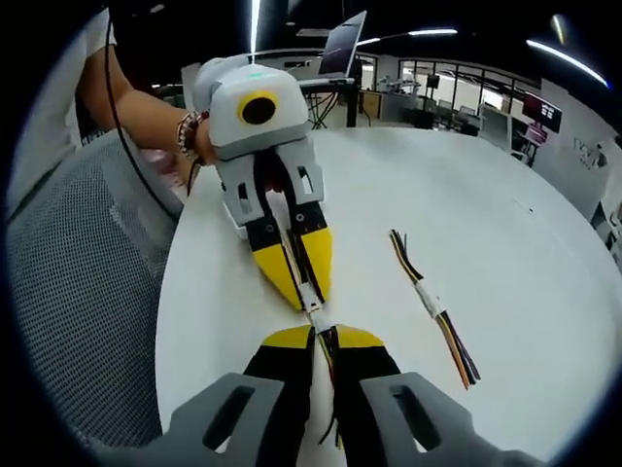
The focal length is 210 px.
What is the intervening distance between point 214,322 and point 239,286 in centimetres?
3.9

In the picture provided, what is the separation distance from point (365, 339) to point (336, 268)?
0.288 feet

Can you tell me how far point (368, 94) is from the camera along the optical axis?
385.3cm

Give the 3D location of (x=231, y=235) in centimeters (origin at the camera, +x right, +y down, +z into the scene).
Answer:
(-9.4, -0.1, 20.9)

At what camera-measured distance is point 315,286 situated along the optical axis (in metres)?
0.139

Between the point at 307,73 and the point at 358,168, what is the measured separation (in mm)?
5716

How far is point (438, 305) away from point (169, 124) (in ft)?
1.156

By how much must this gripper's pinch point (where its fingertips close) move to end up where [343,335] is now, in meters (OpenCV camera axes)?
(0.002, -0.004, -0.028)

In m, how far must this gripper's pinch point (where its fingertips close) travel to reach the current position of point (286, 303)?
0.043

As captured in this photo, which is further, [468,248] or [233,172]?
[468,248]

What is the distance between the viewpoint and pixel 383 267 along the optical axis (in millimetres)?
173

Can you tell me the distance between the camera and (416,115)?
3.630 m

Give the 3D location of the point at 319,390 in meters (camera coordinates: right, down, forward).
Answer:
(0.000, 0.095, 0.101)

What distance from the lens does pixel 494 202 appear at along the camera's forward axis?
25.4cm

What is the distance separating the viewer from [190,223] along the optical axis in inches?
9.06

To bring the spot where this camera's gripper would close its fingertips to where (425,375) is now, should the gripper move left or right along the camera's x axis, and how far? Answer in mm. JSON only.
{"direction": "right", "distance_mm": 60}

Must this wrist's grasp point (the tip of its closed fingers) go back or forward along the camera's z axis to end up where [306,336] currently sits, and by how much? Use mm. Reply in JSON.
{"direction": "back", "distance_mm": 32}

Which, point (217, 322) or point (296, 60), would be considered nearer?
point (217, 322)

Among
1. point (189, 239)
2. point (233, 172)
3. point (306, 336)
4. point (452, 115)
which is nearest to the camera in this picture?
point (306, 336)

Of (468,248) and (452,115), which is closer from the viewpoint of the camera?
(468,248)

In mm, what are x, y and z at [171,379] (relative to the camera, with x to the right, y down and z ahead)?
(-109, 106, 94)

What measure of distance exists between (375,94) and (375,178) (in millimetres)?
4760

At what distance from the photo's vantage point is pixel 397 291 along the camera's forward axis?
153 mm

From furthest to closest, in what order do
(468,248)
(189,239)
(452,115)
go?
(452,115) → (189,239) → (468,248)

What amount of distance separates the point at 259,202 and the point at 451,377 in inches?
7.45

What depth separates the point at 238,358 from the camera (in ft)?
0.381

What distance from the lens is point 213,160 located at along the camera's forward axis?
7.28 inches
